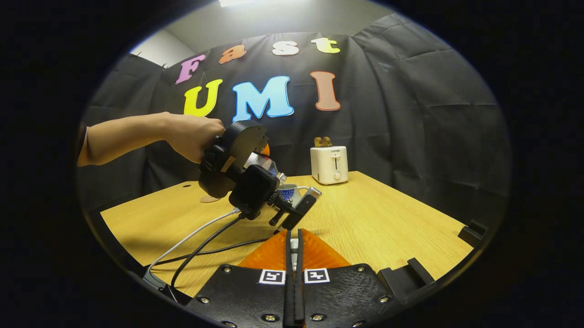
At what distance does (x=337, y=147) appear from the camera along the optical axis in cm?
53.8

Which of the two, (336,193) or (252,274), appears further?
(336,193)

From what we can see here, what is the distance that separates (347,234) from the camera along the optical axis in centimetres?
21.2

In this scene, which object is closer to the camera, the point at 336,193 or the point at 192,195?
the point at 336,193

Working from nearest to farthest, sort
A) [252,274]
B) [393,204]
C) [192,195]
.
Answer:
[252,274] → [393,204] → [192,195]

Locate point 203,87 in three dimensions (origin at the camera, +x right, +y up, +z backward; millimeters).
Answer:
(-605, 621, -705)

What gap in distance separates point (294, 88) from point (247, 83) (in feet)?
0.952

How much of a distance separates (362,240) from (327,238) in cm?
6.0

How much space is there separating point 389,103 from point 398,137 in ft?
0.730

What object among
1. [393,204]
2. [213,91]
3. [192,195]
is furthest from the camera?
[213,91]

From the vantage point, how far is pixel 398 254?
0.407 ft

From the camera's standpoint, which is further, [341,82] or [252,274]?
[341,82]

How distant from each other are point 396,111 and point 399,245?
0.732 metres

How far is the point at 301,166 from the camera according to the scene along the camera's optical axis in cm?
78.2

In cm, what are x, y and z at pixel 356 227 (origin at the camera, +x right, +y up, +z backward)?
(11.6, -12.5, -22.9)

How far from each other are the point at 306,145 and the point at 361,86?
21.79 inches

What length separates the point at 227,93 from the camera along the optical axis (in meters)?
0.719

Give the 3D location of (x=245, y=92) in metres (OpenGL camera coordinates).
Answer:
(-0.280, 0.506, -0.721)

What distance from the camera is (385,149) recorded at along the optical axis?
65.3 cm

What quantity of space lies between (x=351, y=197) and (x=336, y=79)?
79.3cm

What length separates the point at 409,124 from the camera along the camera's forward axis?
20.15 inches

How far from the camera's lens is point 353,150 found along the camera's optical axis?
2.515ft

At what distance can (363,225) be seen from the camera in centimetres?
23.0
